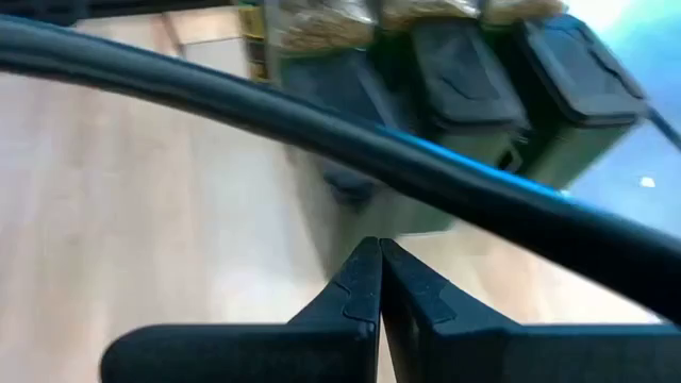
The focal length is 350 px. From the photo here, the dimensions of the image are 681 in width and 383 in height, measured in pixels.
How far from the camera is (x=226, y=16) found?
0.333m

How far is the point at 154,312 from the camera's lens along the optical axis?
19.1 centimetres

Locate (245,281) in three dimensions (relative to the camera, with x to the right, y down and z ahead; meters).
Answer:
(-0.058, 0.051, 0.202)

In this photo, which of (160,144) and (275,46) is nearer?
(275,46)

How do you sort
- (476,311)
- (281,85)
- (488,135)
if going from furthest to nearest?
(281,85), (488,135), (476,311)

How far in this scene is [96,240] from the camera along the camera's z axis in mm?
210

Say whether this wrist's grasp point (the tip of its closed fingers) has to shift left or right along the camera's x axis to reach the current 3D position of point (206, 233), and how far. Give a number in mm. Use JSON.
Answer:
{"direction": "left", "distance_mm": 97}

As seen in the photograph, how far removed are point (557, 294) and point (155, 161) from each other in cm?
26.7

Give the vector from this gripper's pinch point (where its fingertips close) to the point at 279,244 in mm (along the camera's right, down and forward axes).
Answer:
(-51, 13, 105)

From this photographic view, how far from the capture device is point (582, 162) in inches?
5.37

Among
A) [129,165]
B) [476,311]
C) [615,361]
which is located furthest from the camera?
[129,165]

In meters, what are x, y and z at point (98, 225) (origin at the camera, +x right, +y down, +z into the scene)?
(-0.155, 0.020, 0.216)

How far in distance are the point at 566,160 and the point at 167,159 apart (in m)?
0.239

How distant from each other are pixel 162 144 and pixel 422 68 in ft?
0.681

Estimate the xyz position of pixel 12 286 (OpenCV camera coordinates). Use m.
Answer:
(-0.188, 0.052, 0.194)

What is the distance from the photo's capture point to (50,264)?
20.1 cm

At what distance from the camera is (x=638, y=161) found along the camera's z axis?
0.874ft

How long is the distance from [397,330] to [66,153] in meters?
0.271

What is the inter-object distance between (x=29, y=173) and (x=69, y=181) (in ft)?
0.095

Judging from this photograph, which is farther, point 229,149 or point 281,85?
point 229,149

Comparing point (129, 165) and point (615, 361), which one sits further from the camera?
point (129, 165)

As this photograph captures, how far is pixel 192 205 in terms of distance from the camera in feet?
0.742

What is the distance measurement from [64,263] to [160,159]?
0.280ft

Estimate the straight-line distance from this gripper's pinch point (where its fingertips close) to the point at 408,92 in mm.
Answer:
59

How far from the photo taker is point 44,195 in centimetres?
22.4

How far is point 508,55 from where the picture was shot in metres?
0.137

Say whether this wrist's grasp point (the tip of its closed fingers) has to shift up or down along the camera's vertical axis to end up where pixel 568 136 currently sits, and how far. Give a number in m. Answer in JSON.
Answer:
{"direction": "up", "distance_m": 0.039}
